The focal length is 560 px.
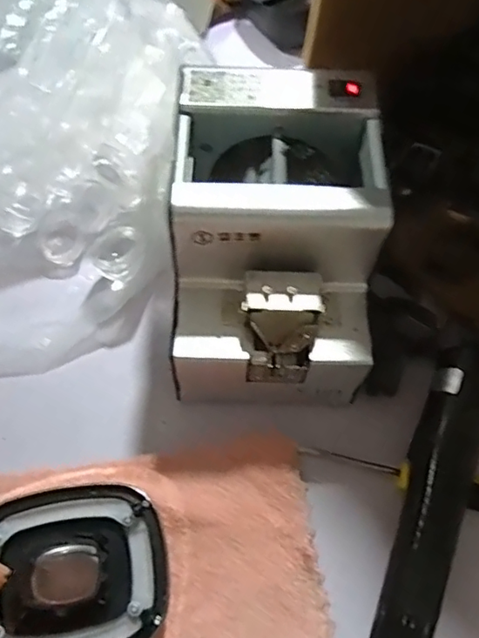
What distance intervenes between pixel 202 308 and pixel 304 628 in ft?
0.68

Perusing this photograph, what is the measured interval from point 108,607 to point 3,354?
0.20 meters

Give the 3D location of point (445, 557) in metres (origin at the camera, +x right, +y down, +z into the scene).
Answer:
(0.123, 0.142, 0.331)

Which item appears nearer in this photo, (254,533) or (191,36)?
(254,533)

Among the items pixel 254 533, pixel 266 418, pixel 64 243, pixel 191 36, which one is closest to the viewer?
pixel 254 533

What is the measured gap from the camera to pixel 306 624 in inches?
13.22

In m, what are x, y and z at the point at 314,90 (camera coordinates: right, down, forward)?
(0.046, -0.141, 0.352)

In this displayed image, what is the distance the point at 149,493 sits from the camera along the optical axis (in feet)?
1.20

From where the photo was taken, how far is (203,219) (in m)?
0.32

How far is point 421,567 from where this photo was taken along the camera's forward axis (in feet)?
1.08

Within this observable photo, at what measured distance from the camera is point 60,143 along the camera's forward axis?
0.45m

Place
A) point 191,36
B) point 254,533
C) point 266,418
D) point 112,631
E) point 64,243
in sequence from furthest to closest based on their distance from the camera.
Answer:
point 191,36 → point 64,243 → point 266,418 → point 254,533 → point 112,631

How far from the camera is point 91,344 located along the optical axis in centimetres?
42.9

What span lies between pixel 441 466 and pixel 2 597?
10.69 inches

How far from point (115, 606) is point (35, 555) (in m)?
0.06

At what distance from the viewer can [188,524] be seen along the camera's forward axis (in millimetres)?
362

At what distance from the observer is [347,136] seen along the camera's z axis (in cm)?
36.4

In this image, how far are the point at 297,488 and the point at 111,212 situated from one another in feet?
0.85

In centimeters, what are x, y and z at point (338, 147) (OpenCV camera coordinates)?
(6.4, -11.2, 37.1)

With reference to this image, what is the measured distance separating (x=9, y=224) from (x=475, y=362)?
37.0cm

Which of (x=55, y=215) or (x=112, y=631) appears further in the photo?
(x=55, y=215)

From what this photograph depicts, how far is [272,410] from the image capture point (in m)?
0.41

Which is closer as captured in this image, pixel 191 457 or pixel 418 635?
pixel 418 635
